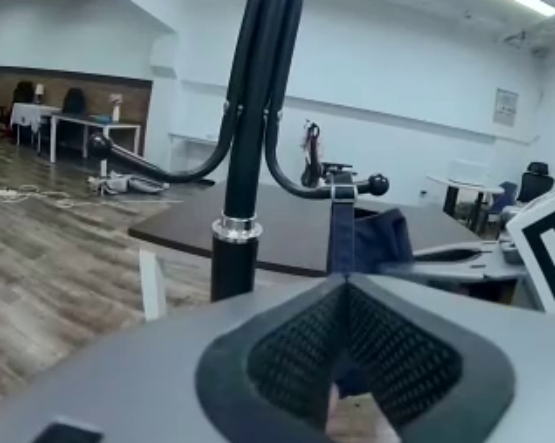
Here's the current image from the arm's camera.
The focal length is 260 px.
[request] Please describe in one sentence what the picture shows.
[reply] The picture shows a room with a wood-patterned floor and pale walls, in which a black stand with curved, ball-tipped hooks holds a dark blue item by a strap, with tables and chairs in the background and part of a grey gripper in the foreground.
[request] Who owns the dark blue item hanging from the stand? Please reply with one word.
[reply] Unknown
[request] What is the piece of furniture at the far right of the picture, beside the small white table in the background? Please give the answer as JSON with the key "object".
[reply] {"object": "chair"}
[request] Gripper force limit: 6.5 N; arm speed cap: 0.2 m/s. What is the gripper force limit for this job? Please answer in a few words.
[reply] The limit is 6.5 N.
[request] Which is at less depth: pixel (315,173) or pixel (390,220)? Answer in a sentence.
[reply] Between pixel (390,220) and pixel (315,173), the nearer to the camera turns out to be pixel (390,220).
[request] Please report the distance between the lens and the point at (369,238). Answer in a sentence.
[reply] The z-distance from the camera to the point at (369,238) is 0.23 m.
